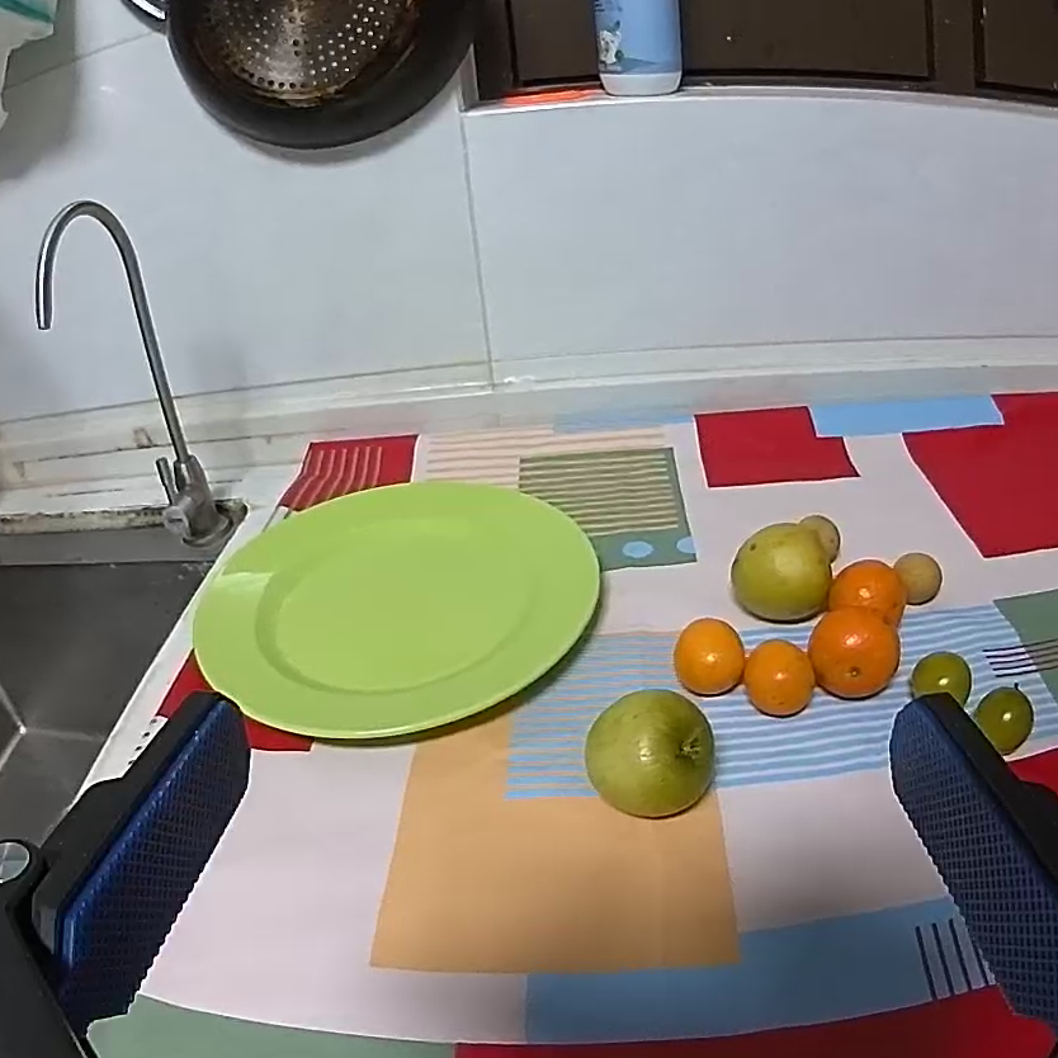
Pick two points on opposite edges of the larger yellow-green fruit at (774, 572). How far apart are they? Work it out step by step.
Actual size ≈ 5.0 cm
Edges: (731, 572), (831, 572)
Size in the image = 831 - 731 = 100 px
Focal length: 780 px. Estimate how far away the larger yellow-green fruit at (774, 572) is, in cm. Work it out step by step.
Depth = focal length × actual size / size in the image = 780 × 5.0 / 100 = 39.0 cm
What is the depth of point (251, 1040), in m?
0.20
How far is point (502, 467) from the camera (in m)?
0.55
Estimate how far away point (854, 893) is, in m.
0.24
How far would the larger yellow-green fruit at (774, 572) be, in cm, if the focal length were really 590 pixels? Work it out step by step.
Depth = focal length × actual size / size in the image = 590 × 5.0 / 100 = 29.5 cm
